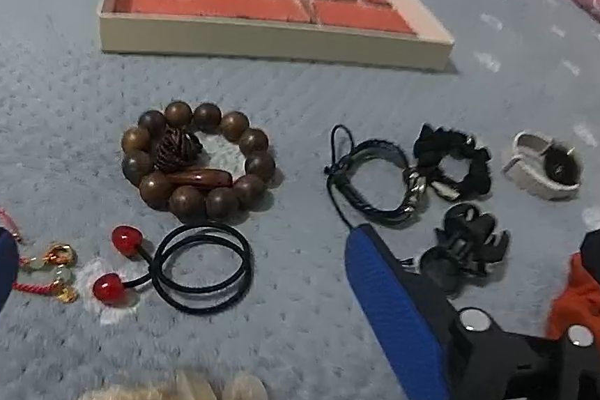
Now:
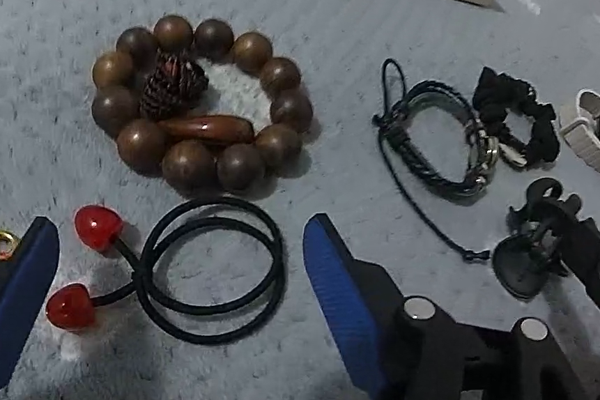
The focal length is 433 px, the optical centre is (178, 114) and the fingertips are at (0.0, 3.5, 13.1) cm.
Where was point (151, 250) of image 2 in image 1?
[160, 255]
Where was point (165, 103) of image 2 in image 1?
[171, 162]
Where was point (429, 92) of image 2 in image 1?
[372, 147]
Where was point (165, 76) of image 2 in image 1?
[171, 143]
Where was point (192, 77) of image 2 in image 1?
[190, 144]
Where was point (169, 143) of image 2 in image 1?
[174, 188]
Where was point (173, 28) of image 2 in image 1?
[177, 110]
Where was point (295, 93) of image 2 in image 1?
[263, 154]
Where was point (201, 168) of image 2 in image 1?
[194, 203]
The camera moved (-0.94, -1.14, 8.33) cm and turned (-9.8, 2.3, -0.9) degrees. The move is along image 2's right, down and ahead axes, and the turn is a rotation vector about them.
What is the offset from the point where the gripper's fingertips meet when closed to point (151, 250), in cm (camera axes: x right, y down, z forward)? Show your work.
In image 1: (160, 255)
Lens distortion: small
Corrected for the turn = (160, 255) rotated by (9.8, -2.3, 0.9) degrees = (142, 177)
Shift in y = 177 - 250 = -73 px
Pixels from centre = 177 - 114 = 63 px
Depth = (focal length * move down - pixels from centre * move ahead) / shift = (433 * (-1.14) - 63 * 8.33) / (-73) = (-493.62 - 524.79) / (-73) = -1018.41 / (-73) = 14.0 cm
Right of the camera ≈ -0.9 cm
Down from the camera ≈ 4.6 cm
From the fingertips = (right, down, depth) - fingertips = (-0.9, 4.6, 14.0) - (0.0, 3.5, 13.1) = (-0.9, 1.1, 0.9) cm
Between the fingers? maybe
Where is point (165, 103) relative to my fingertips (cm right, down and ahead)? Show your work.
In image 1: (171, 162)
Lens distortion: small
Corrected for the turn = (171, 162) rotated by (9.8, -2.3, 0.9) degrees = (153, 87)
Shift in y = 87 - 103 = -16 px
Pixels from centre = 87 - 114 = -27 px
Depth = (focal length * move down - pixels from centre * move ahead) / shift = (433 * (-1.14) - (-27) * 8.33) / (-16) = (-493.62 - (-224.91)) / (-16) = -268.71 / (-16) = 16.8 cm
Right of the camera = (x - centre x) * depth / focal length = (165 - 178) * 16.8 / 433 = -0.5 cm
Down from the camera = (y - centre y) * depth / focal length = (103 - 114) * 16.8 / 433 = -0.4 cm
From the fingertips = (right, down, depth) - fingertips = (-0.5, -0.4, 16.8) - (0.0, 3.5, 13.1) = (-0.5, -3.9, 3.7) cm
Between the fingers? no
